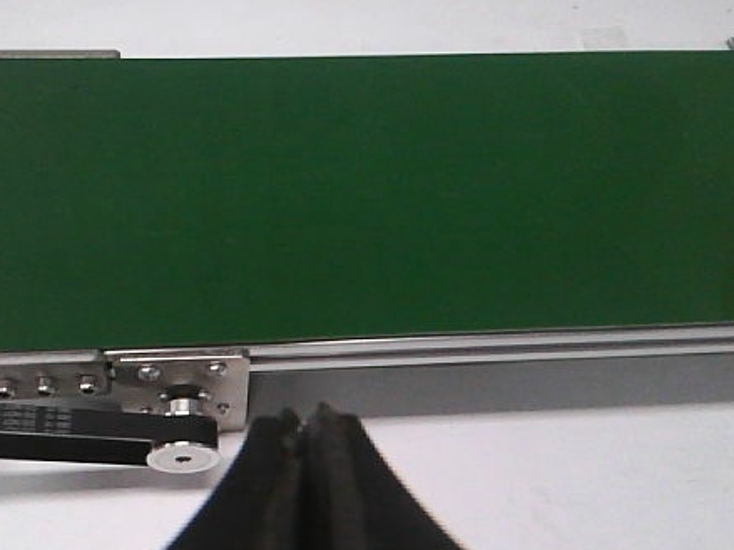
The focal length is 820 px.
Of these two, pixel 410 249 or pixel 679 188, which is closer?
pixel 410 249

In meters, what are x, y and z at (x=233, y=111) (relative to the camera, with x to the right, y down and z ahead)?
(-0.059, -0.072, 0.356)

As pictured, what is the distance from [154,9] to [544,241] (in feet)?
0.95

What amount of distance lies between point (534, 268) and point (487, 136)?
7.0cm

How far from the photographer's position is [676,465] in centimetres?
36.9

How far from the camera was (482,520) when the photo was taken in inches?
13.51

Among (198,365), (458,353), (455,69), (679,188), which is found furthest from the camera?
(455,69)

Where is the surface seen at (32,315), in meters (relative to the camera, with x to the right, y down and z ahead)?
(-0.121, 0.015, 0.290)

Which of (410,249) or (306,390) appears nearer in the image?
(410,249)

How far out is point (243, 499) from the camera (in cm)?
9.0

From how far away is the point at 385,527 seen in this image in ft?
0.27

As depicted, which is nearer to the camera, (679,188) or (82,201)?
(82,201)

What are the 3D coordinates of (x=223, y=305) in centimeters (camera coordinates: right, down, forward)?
(-5.4, 1.1, 30.2)

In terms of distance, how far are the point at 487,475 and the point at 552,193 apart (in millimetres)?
123

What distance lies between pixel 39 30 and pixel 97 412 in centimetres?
27.8

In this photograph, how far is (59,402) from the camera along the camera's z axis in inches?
12.18

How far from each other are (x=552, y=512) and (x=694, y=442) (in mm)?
77

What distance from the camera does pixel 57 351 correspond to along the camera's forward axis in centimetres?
28.2

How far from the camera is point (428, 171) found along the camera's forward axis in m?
0.35

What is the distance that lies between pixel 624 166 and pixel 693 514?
149 millimetres

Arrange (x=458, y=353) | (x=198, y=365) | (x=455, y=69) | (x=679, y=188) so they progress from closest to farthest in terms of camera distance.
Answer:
(x=198, y=365)
(x=458, y=353)
(x=679, y=188)
(x=455, y=69)

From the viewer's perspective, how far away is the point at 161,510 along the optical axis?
328mm

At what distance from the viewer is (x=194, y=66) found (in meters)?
0.37
